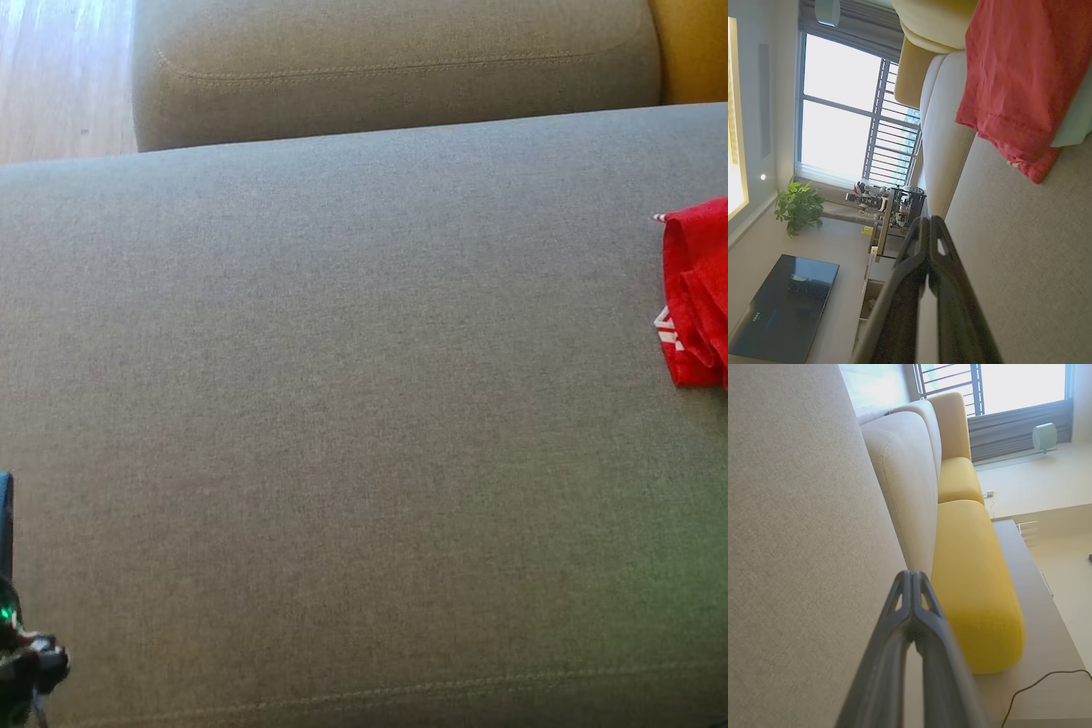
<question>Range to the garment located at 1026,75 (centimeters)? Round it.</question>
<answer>about 16 cm</answer>
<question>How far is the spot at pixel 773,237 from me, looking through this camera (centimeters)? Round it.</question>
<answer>about 331 cm</answer>
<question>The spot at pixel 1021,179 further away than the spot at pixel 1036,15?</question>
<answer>yes</answer>
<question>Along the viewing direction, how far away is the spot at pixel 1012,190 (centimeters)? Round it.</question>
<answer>about 25 cm</answer>
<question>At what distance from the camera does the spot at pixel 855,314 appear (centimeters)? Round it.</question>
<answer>about 270 cm</answer>
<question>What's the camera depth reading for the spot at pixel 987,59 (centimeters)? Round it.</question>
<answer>about 21 cm</answer>
